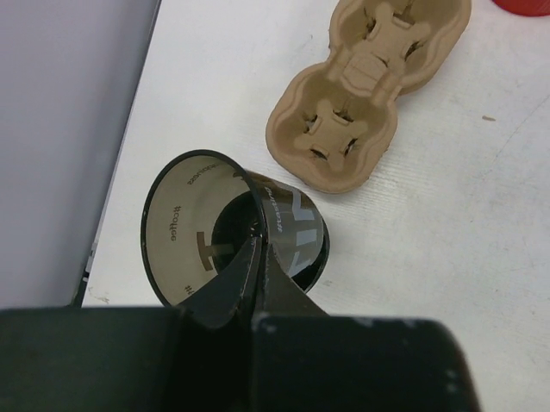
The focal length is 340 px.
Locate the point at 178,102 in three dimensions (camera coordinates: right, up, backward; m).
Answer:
(-0.115, 0.124, -0.404)

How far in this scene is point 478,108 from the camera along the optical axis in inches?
13.25

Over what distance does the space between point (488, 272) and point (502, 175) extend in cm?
9.7

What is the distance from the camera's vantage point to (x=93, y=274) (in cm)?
42.4

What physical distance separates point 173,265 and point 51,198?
0.947 feet

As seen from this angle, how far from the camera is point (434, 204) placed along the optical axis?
0.343 meters

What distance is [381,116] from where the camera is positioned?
0.302m

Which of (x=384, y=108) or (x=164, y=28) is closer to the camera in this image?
(x=384, y=108)

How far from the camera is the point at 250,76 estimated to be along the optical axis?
386 mm

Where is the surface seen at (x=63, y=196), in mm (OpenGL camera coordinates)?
(-257, 12, -406)

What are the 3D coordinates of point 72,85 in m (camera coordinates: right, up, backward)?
(-0.226, 0.134, -0.374)

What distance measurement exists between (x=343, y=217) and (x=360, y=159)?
0.269 feet

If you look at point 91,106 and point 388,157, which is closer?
point 388,157

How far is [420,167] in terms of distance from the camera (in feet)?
1.137

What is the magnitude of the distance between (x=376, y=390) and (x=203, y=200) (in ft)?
0.618

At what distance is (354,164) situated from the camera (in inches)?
12.06

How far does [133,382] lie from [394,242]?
13.75 inches

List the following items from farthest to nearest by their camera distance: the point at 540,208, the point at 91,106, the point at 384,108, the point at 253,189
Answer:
the point at 91,106 > the point at 540,208 > the point at 384,108 > the point at 253,189

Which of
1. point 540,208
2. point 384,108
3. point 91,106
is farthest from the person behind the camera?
point 91,106

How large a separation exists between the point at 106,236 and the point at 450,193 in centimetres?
39.9

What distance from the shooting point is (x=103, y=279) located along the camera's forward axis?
421 mm

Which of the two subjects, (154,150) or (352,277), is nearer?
(352,277)

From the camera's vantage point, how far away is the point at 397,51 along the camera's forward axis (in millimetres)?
330
